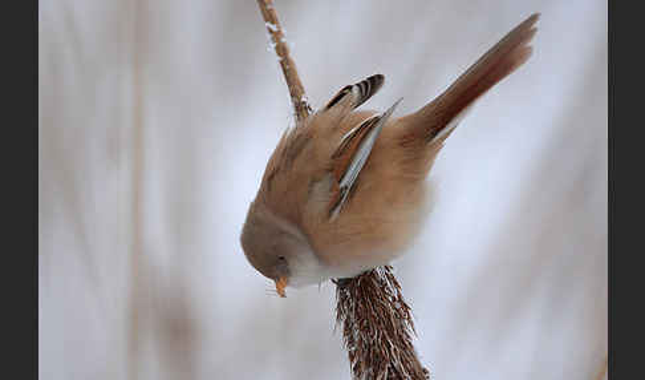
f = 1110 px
dist the bird at 360,176 to pixel 146,158, in millimeters? Just the number.
87
distance camera the bird
Report lengths in millimeters. Just the number.
422
distance from camera to pixel 439,271, in millimeters? Just the number.
435
How far are pixel 439,271 and pixel 121,254 from each other, in millimeters? Just the number.
130
What's the z-distance of pixel 146,158 from the camera, in millimeters? Just the number.
442
Camera-to-pixel 373,258 range, in millimeters? Just the number.
430
Tell me the distance between the camera and pixel 121,254. Report lengths in millimeters. Just the number.
454
